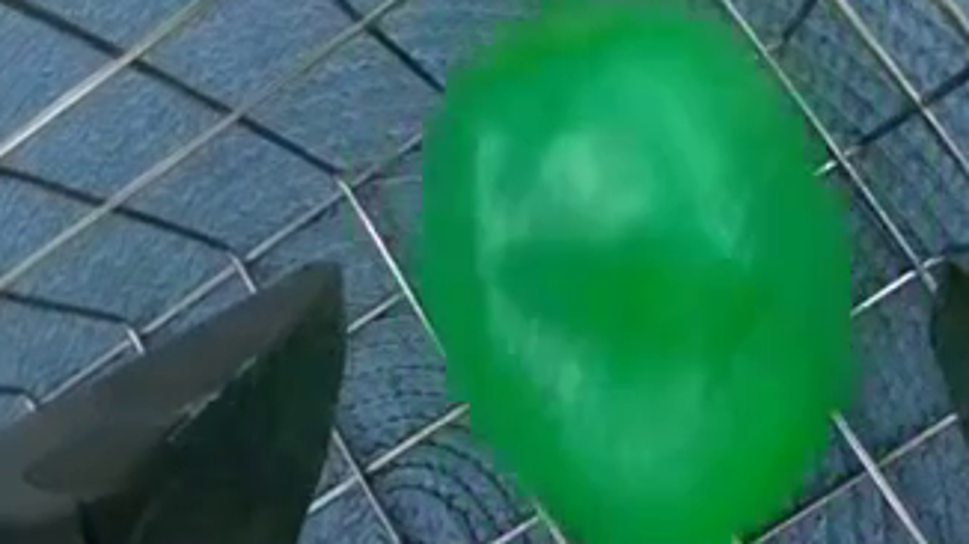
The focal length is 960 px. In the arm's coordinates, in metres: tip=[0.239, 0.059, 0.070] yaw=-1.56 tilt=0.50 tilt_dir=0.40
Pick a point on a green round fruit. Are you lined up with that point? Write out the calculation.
Green round fruit: pixel (631, 277)
Spot straight below the gripper: (645, 291)
Offset right in the picture ~ -0.002 m
Offset up in the picture ~ 0.002 m
Picture right, in the arm's axes = (cos(yaw), sin(yaw)) = (cos(-1.56), sin(-1.56)) = (0.011, -1.000)
Picture up, in the arm's axes = (-sin(yaw), cos(yaw)) = (1.000, 0.011)
Move = offset right * picture right + offset up * picture up = -0.002 * (0.011, -1.000) + 0.002 * (1.000, 0.011) = (0.002, 0.002) m
Target = tip + move = (0.239, 0.059) + (0.002, 0.002) = (0.241, 0.061) m
Length of the move = sqrt(0.002**2 + 0.002**2) = 0.003 m
Lined up (within 0.02 m)? 0.003 < 0.02, so yes
